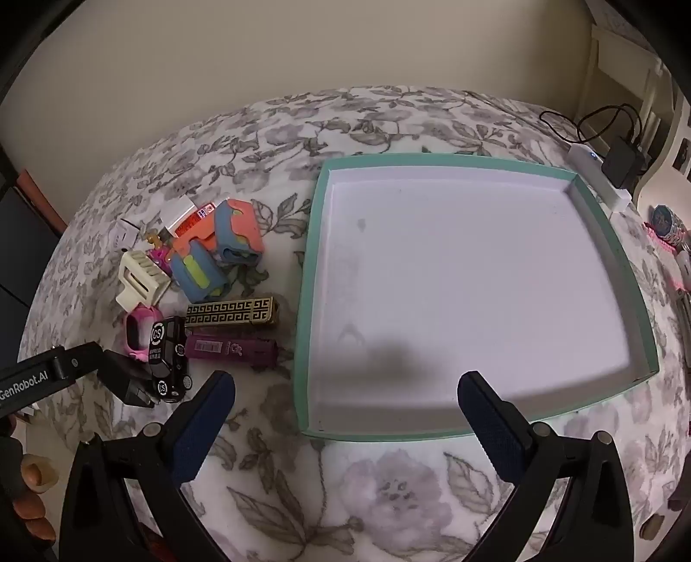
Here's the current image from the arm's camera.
what is the distance from camera to the spot at [360, 96] minus the distance to the spot at [273, 265]
A) 0.099 m
B) 0.146 m
B

Looking at this photo, would you say the spot at [492, 452] is nearer to the camera than the spot at [447, 100]?
A) Yes
B) No
A

Compute the norm of the vector from the spot at [220, 402] to the spot at [492, 452].
A) 0.101 m
B) 0.150 m
A

If I'm looking through this camera, how far away is the spot at [393, 473]?
A) 0.131 m
B) 0.094 m
C) 0.258 m
D) 0.184 m
A

Which of the two, the spot at [436, 185] or the spot at [220, 402], is further from the camera?
A) the spot at [436, 185]
B) the spot at [220, 402]
A

